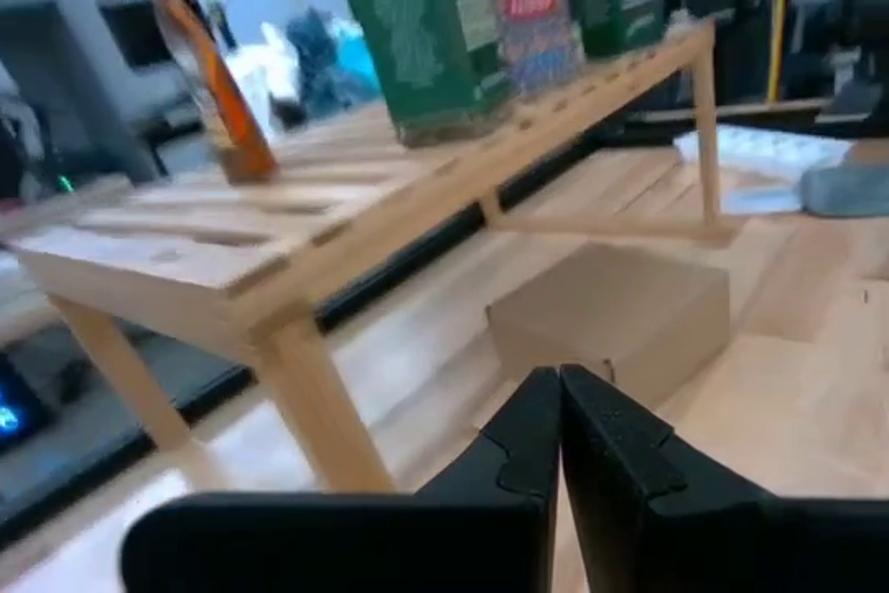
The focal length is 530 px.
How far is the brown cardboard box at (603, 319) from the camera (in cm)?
33.9
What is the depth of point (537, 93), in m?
0.290
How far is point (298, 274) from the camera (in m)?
0.162
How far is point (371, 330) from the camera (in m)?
0.491
